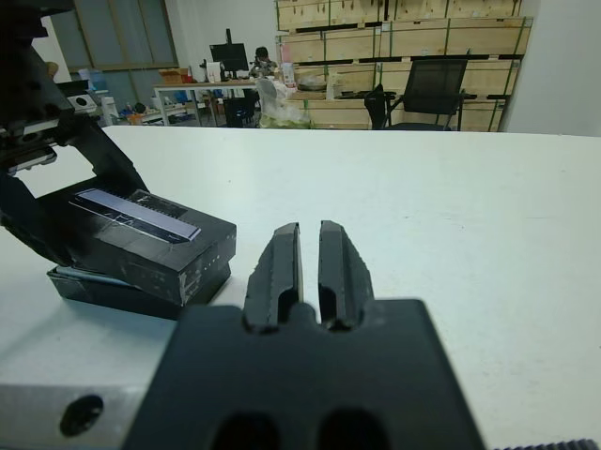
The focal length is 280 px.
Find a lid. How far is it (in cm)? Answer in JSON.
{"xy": [149, 233], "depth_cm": 16.0}
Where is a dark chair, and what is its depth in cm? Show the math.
Pixel: (426, 89)
Edges: (371, 92), (465, 95)
Apparent size = √((465 − 371)² + (95 − 92)²) = 94 px
Real size ≈ 65.1 cm
Distance = focal length × real size ÷ apparent size = 280 × 65.1 ÷ 94 = 193.9 cm
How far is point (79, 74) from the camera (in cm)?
309.9
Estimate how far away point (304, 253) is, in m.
0.219
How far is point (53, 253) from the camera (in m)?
0.155
